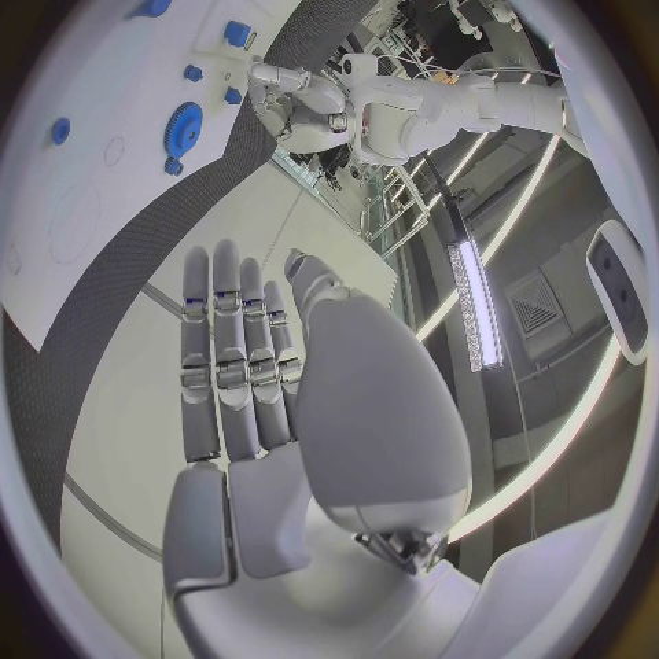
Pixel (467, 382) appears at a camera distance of 1.68 metres.
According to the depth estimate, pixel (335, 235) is 1.34 metres from the camera.
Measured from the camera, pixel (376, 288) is 1.50 metres away.
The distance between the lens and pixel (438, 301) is 2.20 metres.
